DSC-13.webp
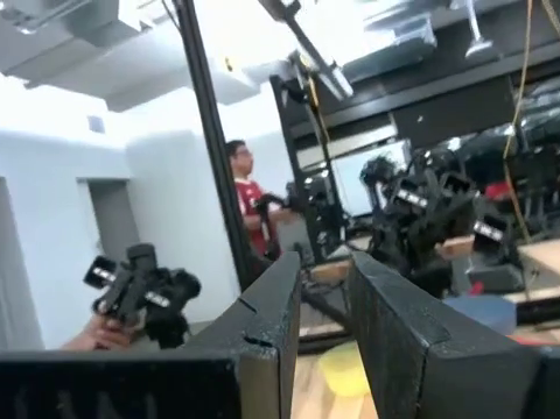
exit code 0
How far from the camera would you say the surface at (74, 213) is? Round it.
about 3.7 m
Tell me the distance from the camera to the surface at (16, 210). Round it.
about 3.3 m
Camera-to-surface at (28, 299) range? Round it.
about 3.3 m
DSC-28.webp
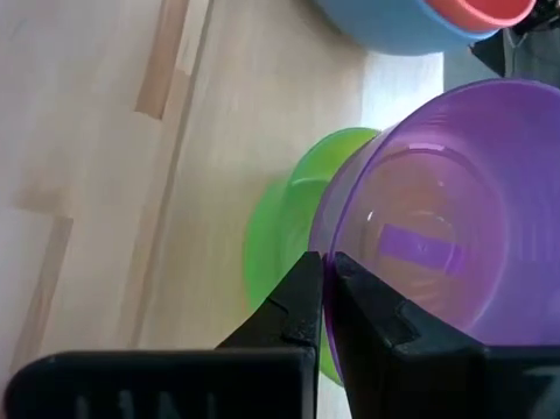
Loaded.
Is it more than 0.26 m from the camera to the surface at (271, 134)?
no
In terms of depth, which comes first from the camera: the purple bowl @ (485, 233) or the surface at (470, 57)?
the purple bowl @ (485, 233)
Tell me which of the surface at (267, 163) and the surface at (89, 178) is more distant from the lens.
the surface at (89, 178)
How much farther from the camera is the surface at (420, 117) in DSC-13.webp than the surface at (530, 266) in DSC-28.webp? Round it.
3.5 m
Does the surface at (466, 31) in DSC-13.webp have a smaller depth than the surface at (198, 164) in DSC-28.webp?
no
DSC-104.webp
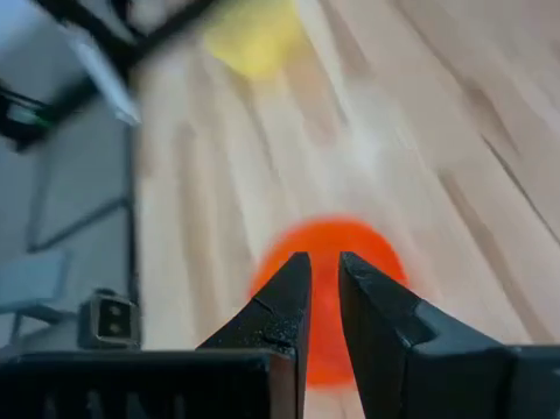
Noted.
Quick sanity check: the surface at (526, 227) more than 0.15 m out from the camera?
yes
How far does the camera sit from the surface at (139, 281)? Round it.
about 0.4 m
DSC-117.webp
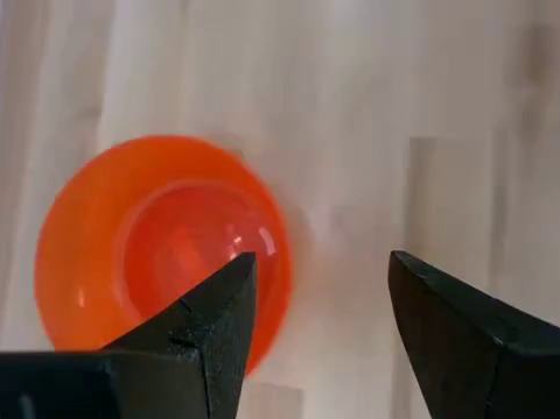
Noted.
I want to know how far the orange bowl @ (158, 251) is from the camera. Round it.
about 0.2 m
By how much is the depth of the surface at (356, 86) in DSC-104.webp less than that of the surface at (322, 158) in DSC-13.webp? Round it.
3.5 m
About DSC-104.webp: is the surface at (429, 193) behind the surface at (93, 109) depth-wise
no
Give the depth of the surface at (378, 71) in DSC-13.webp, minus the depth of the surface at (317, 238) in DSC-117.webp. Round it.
3.6 m
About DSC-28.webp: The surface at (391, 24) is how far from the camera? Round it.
about 0.2 m
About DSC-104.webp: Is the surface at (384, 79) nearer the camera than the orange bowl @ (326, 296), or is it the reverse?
the orange bowl @ (326, 296)
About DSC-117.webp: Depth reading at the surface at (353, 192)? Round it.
about 0.2 m
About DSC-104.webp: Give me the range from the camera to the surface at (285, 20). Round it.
about 0.4 m
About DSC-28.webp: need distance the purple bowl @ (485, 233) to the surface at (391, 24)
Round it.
about 0.1 m
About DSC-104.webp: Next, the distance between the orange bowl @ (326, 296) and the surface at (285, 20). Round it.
about 0.3 m
